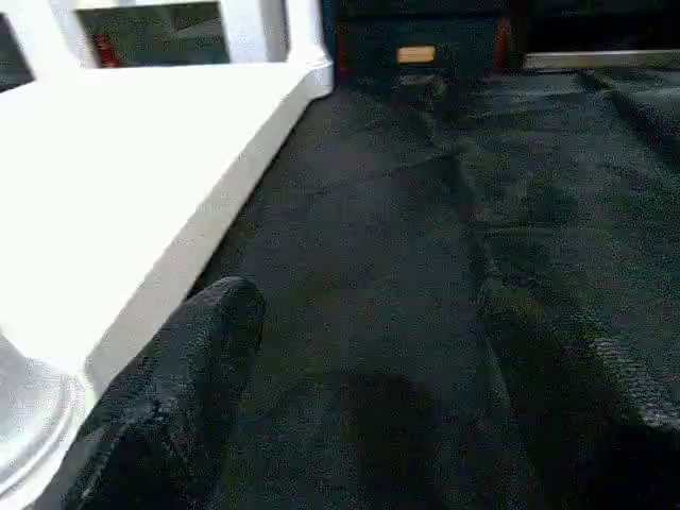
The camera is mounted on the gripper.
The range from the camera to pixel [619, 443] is 0.062 m.
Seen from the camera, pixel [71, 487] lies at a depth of 0.049 m.
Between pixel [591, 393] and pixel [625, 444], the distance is 0.009 m.
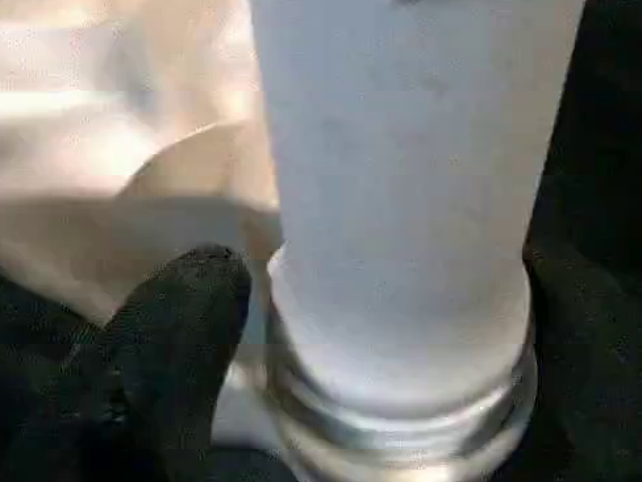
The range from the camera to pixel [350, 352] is 0.084 m.
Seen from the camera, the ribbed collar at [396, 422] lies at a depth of 0.088 m.
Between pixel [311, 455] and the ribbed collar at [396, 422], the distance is 0.018 m.
